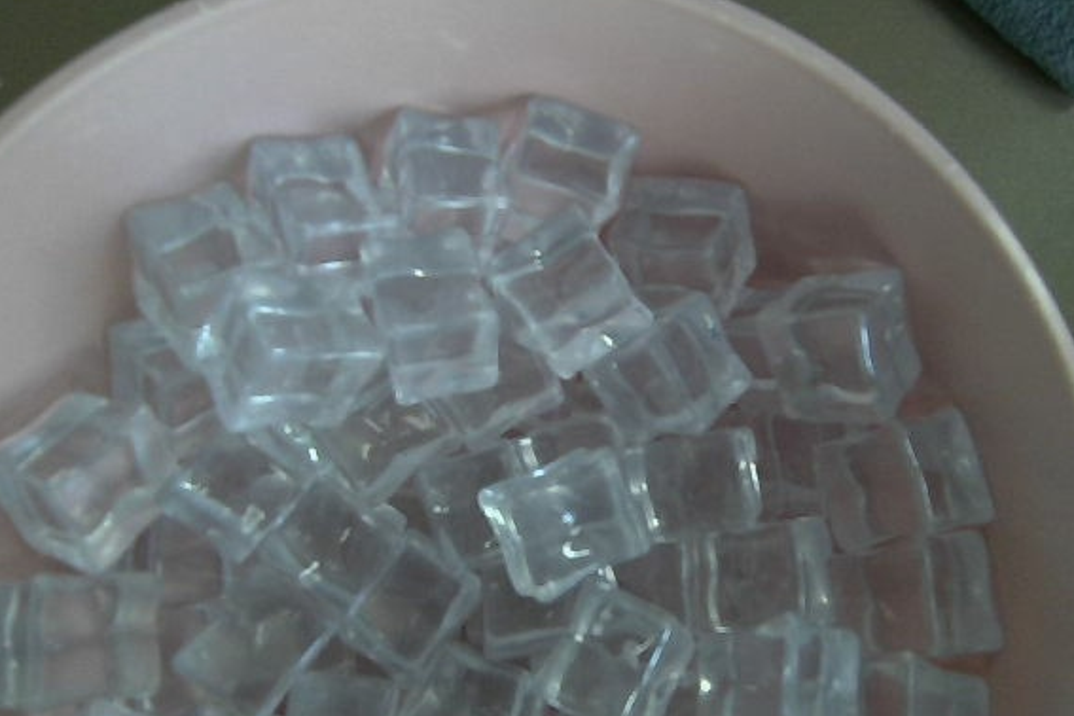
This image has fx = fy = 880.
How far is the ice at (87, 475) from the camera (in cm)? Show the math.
Real span: about 2.8 cm
Opposite edges: (42, 413), (135, 539)
Span in the image = sqrt((135 - 42)^2 + (539 - 413)^2) = 157 px
Depth = focal length * real span / span in the image = 880 * 2.8 / 157 = 15.7 cm
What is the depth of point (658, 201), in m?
0.172
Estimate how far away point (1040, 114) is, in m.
0.245
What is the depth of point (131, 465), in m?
0.162
